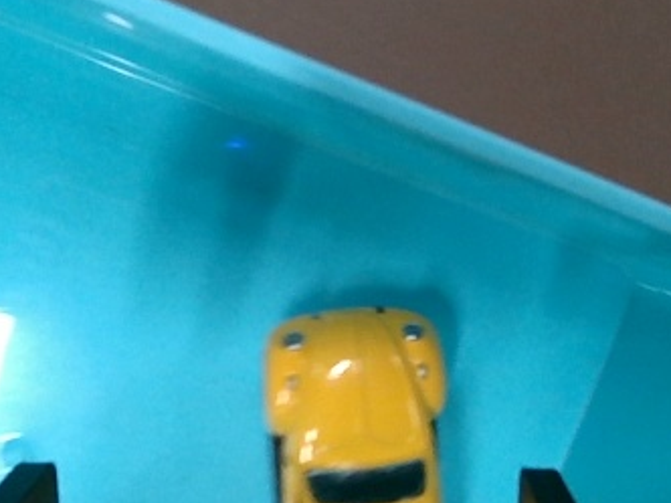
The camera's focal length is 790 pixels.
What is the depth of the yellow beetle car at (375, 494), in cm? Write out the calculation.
True span ~ 4.3 cm
Edges: (277, 496), (439, 493)
Span in the image = sqrt((439 - 277)**2 + (496 - 493)**2) = 162 px
Depth = focal length * true span / span in the image = 790 * 4.3 / 162 = 21.0 cm
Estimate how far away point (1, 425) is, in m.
0.221
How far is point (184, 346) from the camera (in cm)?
22.5
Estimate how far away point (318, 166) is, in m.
0.223
